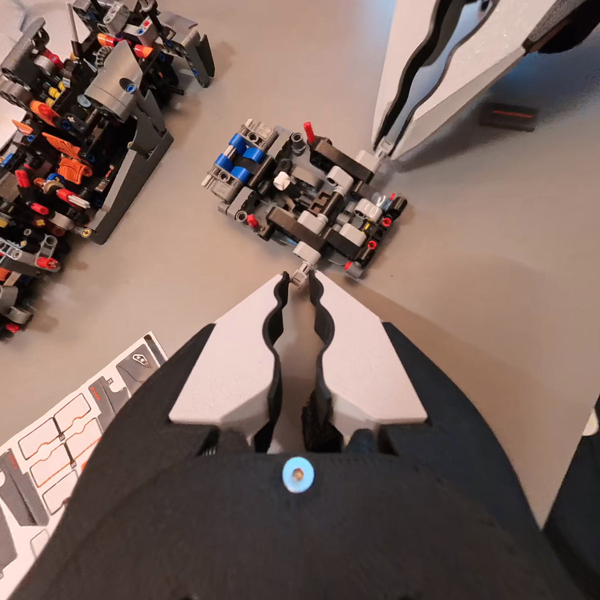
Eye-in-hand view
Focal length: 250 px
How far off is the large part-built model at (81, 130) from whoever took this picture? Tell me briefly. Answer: It's 6.9 inches away.
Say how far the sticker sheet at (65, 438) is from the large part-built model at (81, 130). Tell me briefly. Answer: Looks like 8.2 inches.
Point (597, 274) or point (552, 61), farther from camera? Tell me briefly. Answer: Point (552, 61) sits farther back.
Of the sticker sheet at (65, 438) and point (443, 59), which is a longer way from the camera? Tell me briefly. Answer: Farther: point (443, 59)
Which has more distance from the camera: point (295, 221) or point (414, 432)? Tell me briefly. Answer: Point (295, 221) is deeper.
